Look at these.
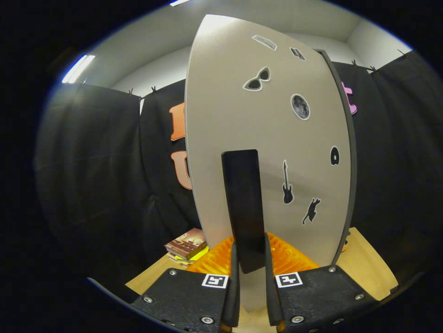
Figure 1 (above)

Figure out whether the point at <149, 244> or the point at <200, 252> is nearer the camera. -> The point at <200, 252>
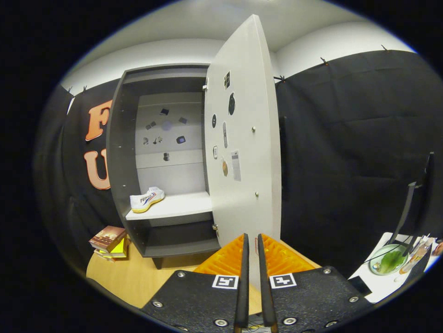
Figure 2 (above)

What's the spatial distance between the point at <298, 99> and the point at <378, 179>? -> 91.5cm
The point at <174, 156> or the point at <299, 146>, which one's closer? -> The point at <174, 156>
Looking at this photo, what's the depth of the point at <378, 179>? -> 49.3cm
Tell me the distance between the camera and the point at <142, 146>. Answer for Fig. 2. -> 69.6cm
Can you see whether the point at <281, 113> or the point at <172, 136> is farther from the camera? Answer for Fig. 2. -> The point at <281, 113>
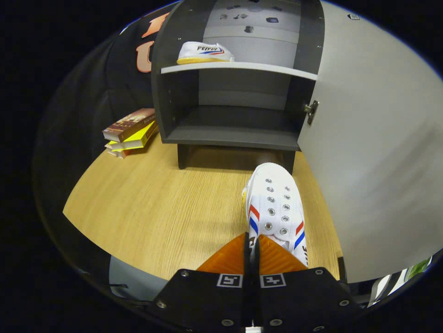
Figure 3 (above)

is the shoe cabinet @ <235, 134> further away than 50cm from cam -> No
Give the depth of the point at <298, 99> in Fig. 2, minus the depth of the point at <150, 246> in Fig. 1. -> 14.3cm
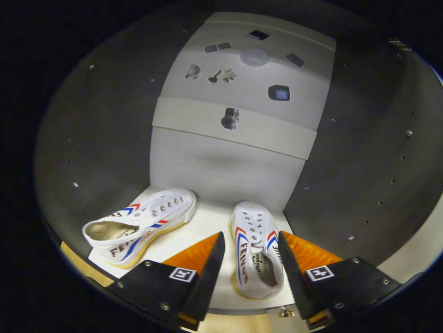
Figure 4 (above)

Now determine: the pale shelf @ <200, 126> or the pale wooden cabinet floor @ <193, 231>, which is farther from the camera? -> The pale shelf
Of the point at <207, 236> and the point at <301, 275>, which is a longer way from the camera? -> The point at <207, 236>
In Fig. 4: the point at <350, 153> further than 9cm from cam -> Yes
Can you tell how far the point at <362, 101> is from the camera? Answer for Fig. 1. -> 57.2cm
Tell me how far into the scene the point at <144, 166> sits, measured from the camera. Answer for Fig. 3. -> 44.8cm
